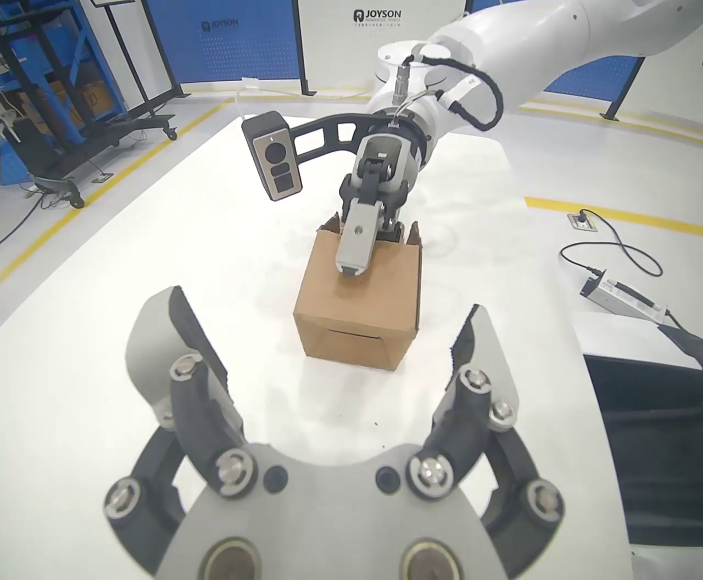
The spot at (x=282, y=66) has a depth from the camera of 2.509 m.
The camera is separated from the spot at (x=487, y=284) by 0.293 m.
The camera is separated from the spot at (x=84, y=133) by 1.864 m.
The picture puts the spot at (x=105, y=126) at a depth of 1.860 m.
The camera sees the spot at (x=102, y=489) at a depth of 0.171 m.
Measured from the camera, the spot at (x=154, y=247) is 0.332 m away.
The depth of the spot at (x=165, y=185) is 0.425 m.
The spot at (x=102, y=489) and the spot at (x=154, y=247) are 0.266 m apart.
